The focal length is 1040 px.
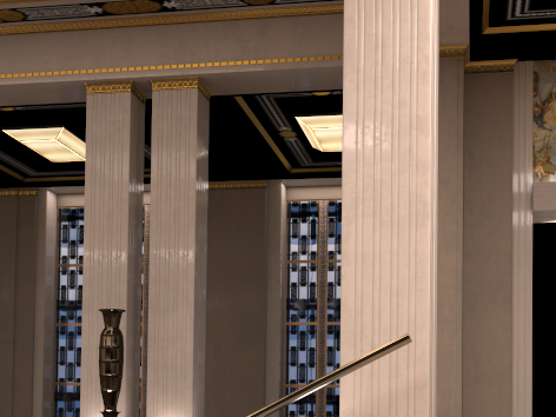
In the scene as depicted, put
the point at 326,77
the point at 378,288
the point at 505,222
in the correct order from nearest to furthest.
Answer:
the point at 378,288 < the point at 505,222 < the point at 326,77

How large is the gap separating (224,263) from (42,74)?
23.7 feet

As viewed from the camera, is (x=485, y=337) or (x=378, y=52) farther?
(x=485, y=337)

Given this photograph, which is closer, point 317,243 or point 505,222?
point 505,222

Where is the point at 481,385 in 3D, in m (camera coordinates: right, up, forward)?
(2.80, -2.43, 14.15)

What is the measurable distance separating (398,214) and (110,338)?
6.57 m

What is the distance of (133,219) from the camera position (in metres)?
15.8

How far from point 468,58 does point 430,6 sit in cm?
646

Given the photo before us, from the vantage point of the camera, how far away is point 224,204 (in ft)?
73.4

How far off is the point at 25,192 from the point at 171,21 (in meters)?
8.80

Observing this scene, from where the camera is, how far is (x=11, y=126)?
19.1 meters

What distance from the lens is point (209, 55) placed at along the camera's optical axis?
1564 centimetres

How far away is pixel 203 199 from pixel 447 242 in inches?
155

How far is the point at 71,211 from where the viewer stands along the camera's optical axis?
77.7 feet

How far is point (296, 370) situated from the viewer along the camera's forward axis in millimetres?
22040

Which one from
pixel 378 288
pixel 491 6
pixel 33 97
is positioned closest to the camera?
pixel 378 288

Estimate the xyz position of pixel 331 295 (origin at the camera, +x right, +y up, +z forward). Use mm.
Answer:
(1147, -1846, 22222)

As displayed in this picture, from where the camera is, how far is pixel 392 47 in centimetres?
858

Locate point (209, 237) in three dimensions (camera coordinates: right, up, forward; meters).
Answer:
(-1.47, -0.62, 22.29)

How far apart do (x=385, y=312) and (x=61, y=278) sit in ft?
53.6

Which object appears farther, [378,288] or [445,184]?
[445,184]

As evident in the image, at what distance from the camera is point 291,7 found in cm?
1549

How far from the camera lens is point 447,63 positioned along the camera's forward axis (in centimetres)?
1440
